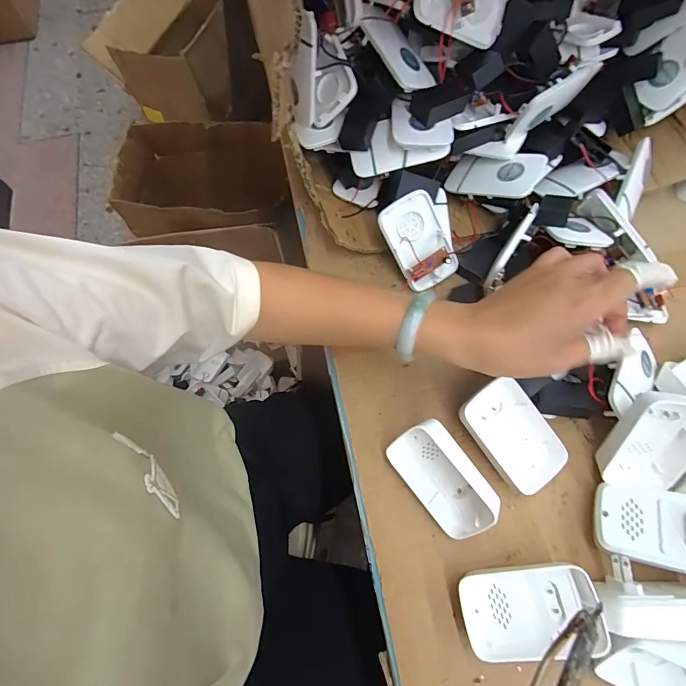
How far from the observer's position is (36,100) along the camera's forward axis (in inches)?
64.63

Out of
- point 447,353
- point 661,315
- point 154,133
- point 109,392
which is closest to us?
point 109,392

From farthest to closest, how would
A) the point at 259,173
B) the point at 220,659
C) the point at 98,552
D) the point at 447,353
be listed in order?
the point at 259,173 > the point at 220,659 > the point at 447,353 > the point at 98,552

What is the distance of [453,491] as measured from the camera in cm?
34.8

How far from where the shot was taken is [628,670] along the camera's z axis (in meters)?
0.31

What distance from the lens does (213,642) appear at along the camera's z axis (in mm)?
307

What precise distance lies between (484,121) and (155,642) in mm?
503

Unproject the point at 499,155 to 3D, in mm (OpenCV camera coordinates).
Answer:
(165, -198, 414)

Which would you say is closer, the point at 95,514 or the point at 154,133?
the point at 95,514

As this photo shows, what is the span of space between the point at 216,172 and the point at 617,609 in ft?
4.31

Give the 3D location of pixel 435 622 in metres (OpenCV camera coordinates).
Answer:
(0.077, 0.231, 0.324)

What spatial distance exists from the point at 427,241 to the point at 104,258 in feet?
0.97

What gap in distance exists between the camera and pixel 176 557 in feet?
0.82

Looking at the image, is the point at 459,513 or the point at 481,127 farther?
the point at 481,127

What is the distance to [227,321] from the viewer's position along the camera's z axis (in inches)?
12.35

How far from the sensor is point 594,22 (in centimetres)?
40.2

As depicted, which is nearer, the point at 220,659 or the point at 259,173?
the point at 220,659

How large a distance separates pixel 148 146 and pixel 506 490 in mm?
1234

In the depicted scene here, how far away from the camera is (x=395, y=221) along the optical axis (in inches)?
15.66

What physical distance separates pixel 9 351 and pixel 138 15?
1.66 m

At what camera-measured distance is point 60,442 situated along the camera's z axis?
0.21m

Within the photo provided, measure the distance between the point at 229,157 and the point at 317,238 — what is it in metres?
0.89

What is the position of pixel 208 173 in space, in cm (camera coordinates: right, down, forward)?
(-41.6, -52.6, 121.2)
